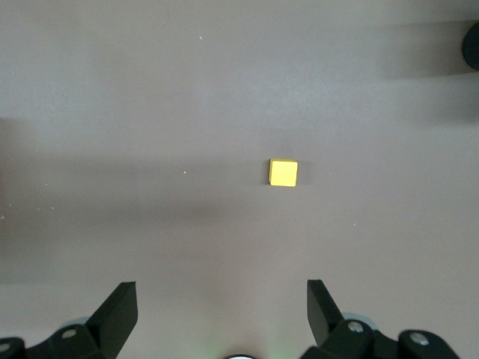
1. What's the actual width across the block near (284, 172) in centimetres? Roughly is fine. Don't use digits.
six centimetres
2. Give me the range from the camera to the block near (284, 172). [centimetres] Roughly is fine. Don't use digits.
fifty-seven centimetres
